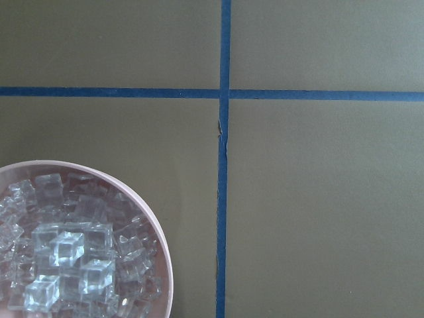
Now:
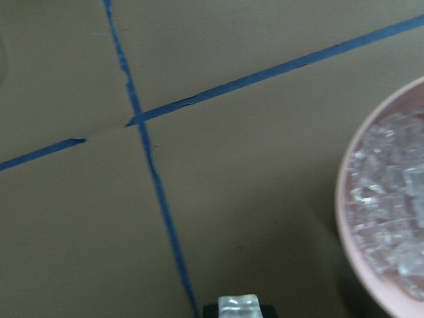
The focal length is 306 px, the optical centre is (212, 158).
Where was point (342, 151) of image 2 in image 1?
hidden
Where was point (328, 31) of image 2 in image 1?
[59, 71]
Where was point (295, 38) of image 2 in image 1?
[28, 67]
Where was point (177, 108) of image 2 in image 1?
out of view
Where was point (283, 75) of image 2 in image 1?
[8, 98]
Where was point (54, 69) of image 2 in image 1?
out of view
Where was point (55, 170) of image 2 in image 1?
out of view
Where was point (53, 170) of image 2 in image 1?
out of view
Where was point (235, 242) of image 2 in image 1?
out of view
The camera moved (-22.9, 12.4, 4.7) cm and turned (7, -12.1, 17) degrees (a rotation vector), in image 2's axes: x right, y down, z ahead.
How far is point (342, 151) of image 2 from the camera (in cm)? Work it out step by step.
Match in image 1: hidden, so can't triangulate
Depth ≈ 31.5 cm
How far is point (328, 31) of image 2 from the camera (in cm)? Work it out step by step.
Match in image 1: (59, 71)
Lens distortion: small
Corrected for the turn = (59, 71) rotated by (-7, 12.1, -17) degrees = (123, 150)
Shift in x = 123 - 328 = -205 px
Pixels from centre = 123 - 212 = -89 px
Depth = (focal length · move right - pixels from centre · move ahead) / shift = (306 · (-22.9) - (-89) · 4.7) / (-205) = (-7007.4 - (-418.3)) / (-205) = -6589.1 / (-205) = 32.1 cm
